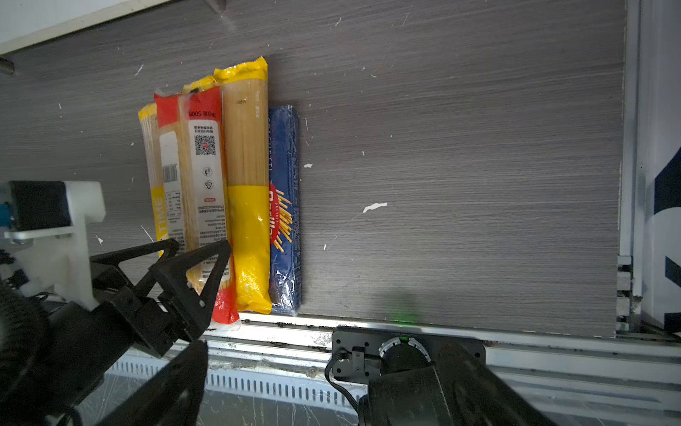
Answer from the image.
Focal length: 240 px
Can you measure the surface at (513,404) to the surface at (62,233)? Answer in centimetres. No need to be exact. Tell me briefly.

From the surface at (513,404) to the surface at (62,233) it is 26 cm.

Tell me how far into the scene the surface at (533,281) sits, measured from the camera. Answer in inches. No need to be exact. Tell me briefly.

The estimated depth of the surface at (533,281) from the camera is 12 in.

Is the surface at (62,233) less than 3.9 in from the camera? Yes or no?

No.

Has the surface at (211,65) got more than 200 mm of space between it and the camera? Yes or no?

Yes.

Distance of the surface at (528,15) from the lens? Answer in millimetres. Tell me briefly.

From the lens, the surface at (528,15) is about 287 mm away.

